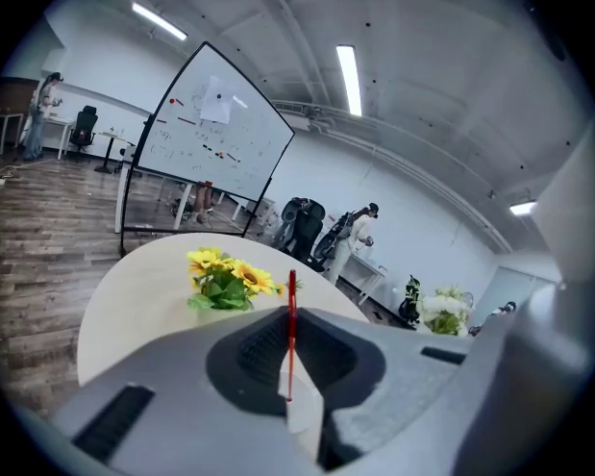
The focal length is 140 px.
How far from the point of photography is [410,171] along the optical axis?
2.238 metres

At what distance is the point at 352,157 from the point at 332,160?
0.474m

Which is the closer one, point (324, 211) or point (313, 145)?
point (324, 211)

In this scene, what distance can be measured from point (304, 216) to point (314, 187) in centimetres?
190.7

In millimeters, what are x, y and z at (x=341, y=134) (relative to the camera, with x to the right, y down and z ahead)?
(924, -2134, 2535)

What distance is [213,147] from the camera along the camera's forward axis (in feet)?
2.796

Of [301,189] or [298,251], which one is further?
[301,189]

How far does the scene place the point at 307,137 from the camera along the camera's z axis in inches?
131.80

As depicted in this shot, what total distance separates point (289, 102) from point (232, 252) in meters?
3.566

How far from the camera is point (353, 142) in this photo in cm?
256.4

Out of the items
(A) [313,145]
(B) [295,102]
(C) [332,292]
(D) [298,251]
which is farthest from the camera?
(A) [313,145]

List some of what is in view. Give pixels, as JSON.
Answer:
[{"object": "stick", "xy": [292, 326]}]

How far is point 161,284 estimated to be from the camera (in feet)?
0.857

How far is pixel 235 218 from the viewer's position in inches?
112.44

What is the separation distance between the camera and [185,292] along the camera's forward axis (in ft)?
0.945

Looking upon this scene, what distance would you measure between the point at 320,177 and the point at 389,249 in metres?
2.204

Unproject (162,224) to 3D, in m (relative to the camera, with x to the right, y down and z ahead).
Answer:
(-1.749, -0.169, 1.461)

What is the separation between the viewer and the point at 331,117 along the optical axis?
258.5 cm
